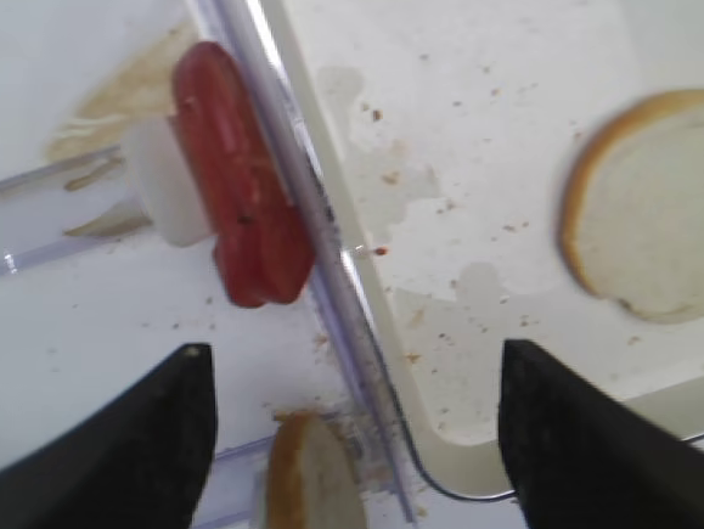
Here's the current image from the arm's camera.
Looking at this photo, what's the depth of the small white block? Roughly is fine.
The image puts the small white block at a depth of 0.18 m.

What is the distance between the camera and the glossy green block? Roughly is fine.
I can't see the glossy green block here.

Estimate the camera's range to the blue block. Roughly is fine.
I can't answer that: there isn't a blue block in the photo.

